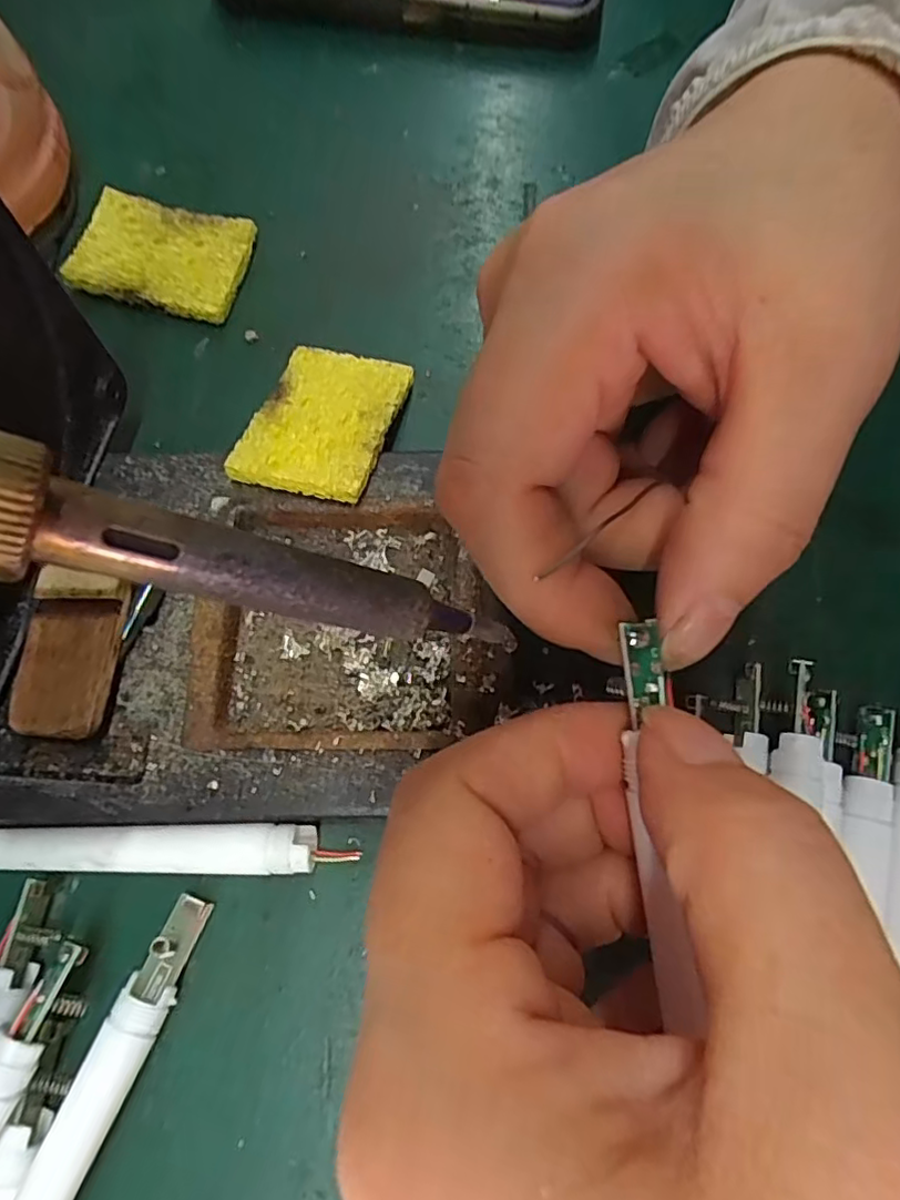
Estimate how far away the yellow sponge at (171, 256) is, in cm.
21.9
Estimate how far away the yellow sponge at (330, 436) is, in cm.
19.1
